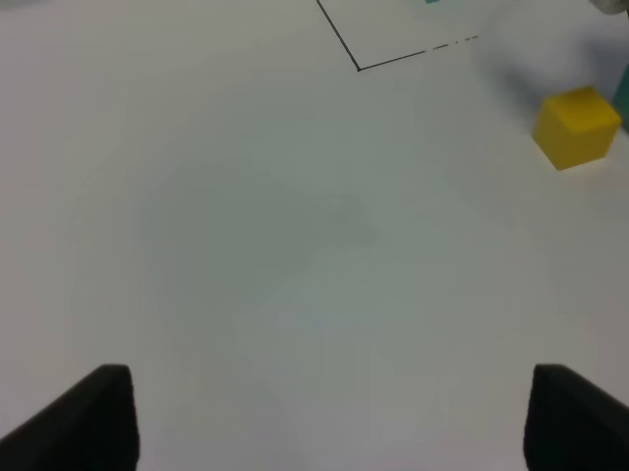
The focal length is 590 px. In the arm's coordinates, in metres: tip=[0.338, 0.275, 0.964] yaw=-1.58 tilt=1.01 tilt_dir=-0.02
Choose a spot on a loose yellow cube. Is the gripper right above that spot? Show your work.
Loose yellow cube: pixel (577, 127)
Where the gripper would land: below the image
Error right in the image ≈ 0.179 m
Error up in the image ≈ 0.253 m
Image right, in the arm's axes = (cos(yaw), sin(yaw)) = (cos(-1.58), sin(-1.58)) = (-0.009, -1.000)
Image up, in the arm's axes = (-sin(yaw), cos(yaw)) = (1.000, -0.009)
Move = error right × image right + error up × image up = 0.179 × (-0.009, -1.000) + 0.253 × (1.000, -0.009) = (0.251, -0.181) m
Goal = tip + move = (0.338, 0.275) + (0.251, -0.181) = (0.589, 0.094) m
Distance to move = √(0.251² + (-0.181)²) = 0.309 m
Lined up (within 0.02 m)? 0.309 ≥ 0.02, so no
